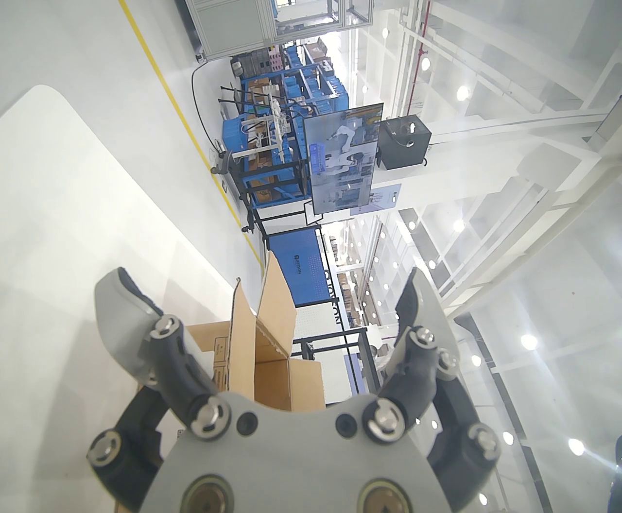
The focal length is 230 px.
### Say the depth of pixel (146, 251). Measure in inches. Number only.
13.7

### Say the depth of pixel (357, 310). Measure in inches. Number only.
239.9

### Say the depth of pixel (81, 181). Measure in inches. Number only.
9.8

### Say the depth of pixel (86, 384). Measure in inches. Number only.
8.0

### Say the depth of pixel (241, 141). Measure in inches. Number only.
119.9

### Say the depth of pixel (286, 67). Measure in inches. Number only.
168.3

